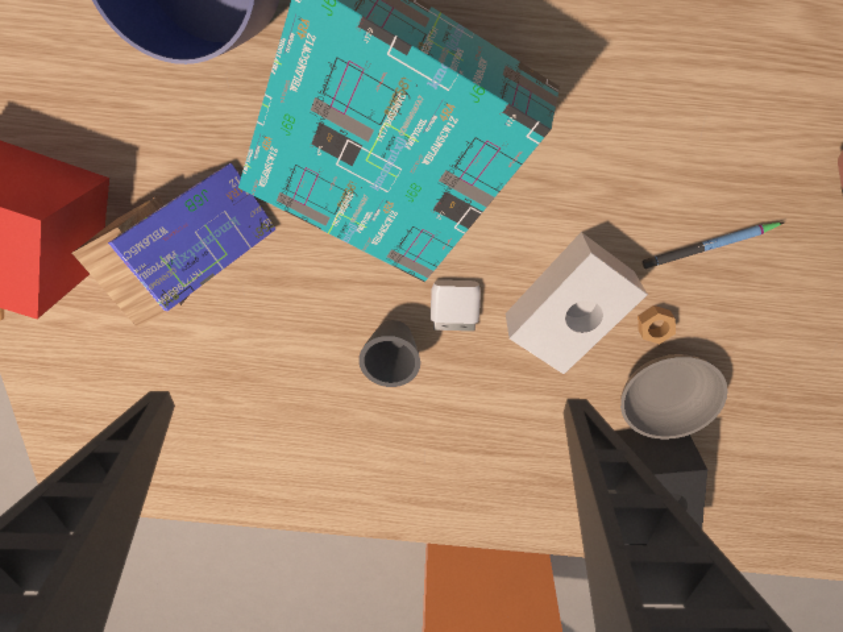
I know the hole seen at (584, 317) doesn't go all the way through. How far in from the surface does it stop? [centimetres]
Around 2.3 cm
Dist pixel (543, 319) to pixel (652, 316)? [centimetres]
Around 9.5 cm
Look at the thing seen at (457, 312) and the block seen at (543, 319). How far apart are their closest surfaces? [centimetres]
Around 2.2 cm
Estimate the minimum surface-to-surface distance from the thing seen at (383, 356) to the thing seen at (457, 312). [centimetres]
Around 1.8 cm
